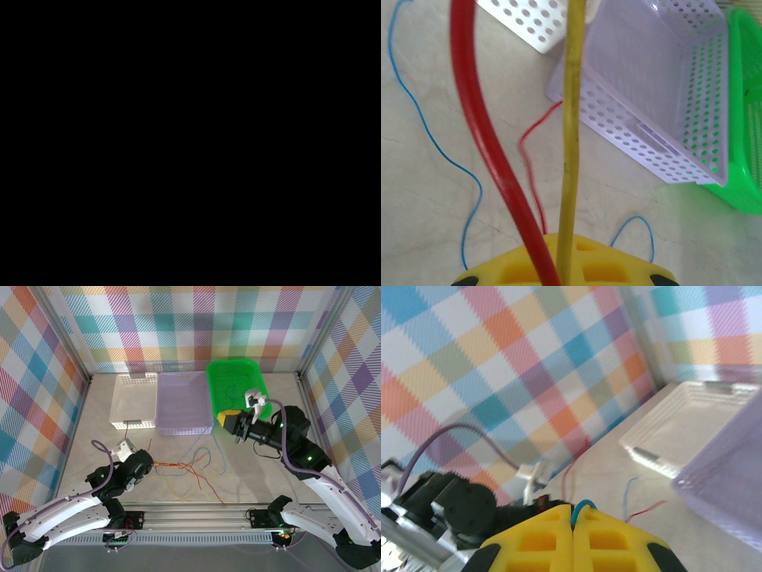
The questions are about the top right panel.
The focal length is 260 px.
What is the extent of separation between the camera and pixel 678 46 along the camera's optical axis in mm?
527

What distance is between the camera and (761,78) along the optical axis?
61.1cm

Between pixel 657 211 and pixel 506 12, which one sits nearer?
pixel 506 12

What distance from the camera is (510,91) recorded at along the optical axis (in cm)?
27.7

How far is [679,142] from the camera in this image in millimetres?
423

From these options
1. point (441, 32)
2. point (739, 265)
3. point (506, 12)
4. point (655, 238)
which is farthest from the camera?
point (739, 265)

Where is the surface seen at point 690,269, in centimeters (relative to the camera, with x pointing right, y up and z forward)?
(17.5, -18.5, 38.7)

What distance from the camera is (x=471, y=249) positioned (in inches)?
8.53

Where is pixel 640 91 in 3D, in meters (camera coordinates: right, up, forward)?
(0.107, 0.081, 0.413)

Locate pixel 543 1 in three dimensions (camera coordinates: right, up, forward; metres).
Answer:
(-0.026, 0.130, 0.243)

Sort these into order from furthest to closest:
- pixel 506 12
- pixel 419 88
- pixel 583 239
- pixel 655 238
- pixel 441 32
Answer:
pixel 655 238 > pixel 506 12 > pixel 441 32 > pixel 419 88 > pixel 583 239

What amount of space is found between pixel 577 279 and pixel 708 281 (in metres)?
0.442

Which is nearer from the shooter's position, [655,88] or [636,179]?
[636,179]

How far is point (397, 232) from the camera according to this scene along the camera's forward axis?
0.188m

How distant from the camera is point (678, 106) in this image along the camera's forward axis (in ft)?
1.530

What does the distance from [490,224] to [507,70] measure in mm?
157

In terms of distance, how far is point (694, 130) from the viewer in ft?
1.366

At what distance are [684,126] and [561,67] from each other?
0.801 feet

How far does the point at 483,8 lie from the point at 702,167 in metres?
0.304

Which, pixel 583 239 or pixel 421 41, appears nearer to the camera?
pixel 583 239

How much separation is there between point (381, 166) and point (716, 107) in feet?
1.410

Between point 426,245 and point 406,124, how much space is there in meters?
0.099

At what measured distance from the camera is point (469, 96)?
37 millimetres
